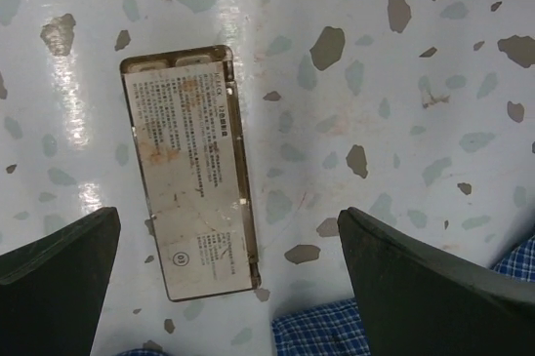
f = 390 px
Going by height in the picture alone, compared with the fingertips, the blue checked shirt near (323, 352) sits lower.
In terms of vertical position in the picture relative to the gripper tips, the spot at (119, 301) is further down.
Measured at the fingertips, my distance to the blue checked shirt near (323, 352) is 120 mm.
